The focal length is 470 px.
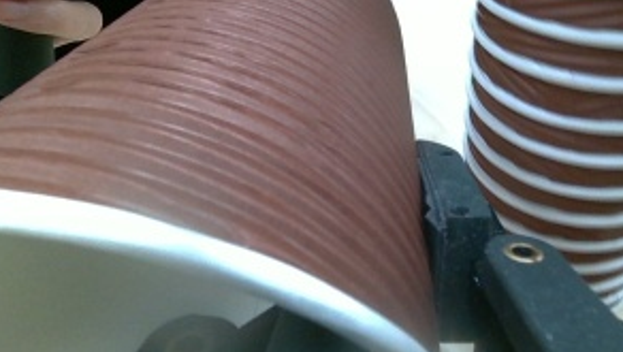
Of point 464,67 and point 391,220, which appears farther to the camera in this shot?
point 464,67

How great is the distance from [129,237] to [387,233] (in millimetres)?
37

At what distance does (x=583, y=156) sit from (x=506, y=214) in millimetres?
43

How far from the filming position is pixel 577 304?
0.06 metres

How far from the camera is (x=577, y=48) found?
0.395 ft

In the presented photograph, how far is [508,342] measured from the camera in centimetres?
6.8

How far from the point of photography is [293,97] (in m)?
0.07

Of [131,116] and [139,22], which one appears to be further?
[139,22]

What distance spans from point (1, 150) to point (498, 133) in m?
0.15

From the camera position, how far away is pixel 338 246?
6.2 cm

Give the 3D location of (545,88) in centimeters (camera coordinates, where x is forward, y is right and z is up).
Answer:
(13.3, 7.1, 2.7)

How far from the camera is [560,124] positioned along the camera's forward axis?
135 millimetres

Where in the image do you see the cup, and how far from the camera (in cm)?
[199,173], 5.8 cm

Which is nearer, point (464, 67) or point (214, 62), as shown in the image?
point (214, 62)

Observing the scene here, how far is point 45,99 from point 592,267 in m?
0.19

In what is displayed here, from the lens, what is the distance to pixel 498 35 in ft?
0.46

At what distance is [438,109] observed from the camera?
1.118ft

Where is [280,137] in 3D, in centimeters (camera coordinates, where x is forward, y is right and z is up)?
(6.8, -0.4, 0.6)
